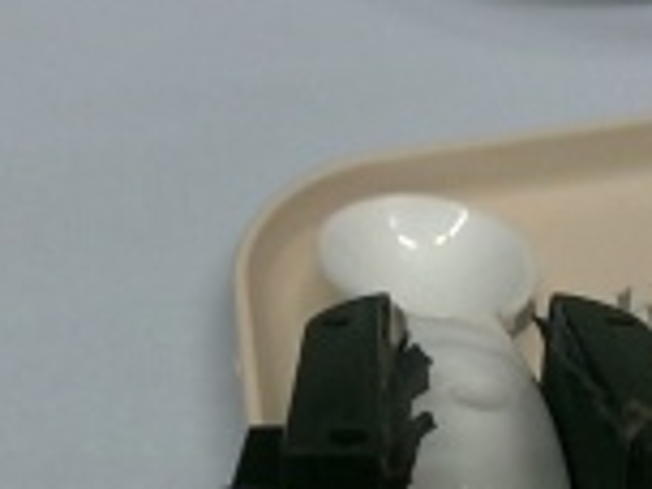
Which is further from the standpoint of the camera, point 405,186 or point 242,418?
point 405,186

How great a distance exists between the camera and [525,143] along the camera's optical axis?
8.25 inches

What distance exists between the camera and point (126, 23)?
28.5 cm

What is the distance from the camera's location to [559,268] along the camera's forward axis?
19.5 centimetres

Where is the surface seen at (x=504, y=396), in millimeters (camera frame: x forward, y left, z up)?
(98, -19, -16)

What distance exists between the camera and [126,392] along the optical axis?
0.186 m

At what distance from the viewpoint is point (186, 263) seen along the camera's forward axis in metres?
0.211

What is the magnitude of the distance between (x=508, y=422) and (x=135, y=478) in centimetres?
9.7

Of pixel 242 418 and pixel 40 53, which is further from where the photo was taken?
pixel 40 53

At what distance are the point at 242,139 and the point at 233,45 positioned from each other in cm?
4.3

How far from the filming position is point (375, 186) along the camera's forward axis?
20.8 cm

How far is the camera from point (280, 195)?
20.1cm

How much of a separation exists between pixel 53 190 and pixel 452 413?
0.161 metres

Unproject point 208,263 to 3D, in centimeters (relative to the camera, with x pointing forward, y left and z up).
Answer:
(21.0, 2.6, -0.5)

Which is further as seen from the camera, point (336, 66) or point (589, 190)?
point (336, 66)

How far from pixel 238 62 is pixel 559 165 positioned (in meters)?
0.100

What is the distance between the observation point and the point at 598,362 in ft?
0.292
